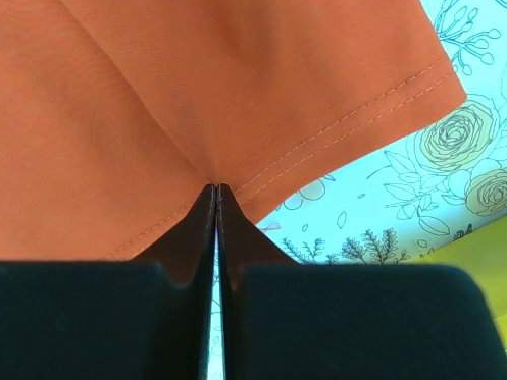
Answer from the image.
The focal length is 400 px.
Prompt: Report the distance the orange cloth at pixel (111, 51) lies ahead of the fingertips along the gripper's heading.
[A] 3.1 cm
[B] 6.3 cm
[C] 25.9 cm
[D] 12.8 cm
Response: A

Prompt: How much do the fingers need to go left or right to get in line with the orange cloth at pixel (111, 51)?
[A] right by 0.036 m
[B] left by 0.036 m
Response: B

